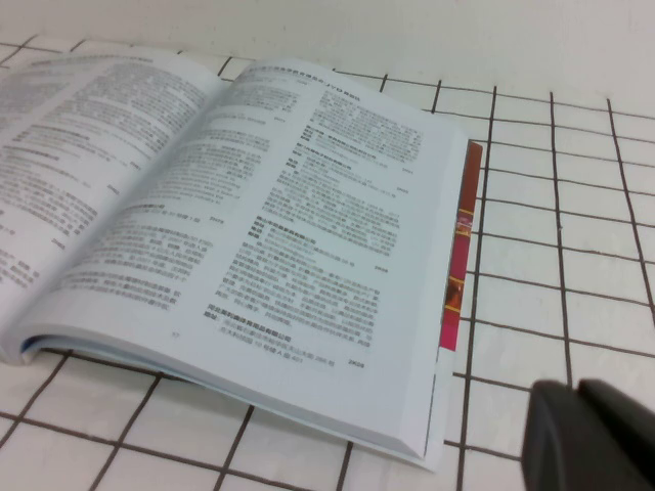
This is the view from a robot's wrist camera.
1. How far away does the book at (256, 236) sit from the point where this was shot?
Around 32.4 cm.
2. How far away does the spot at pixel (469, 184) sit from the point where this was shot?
Around 42.9 cm.
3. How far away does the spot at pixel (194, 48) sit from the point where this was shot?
Around 59.5 cm.
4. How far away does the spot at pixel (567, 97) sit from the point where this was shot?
Around 55.0 cm.
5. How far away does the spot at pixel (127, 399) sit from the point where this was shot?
Around 29.5 cm.
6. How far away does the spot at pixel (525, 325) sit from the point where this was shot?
Around 34.2 cm.
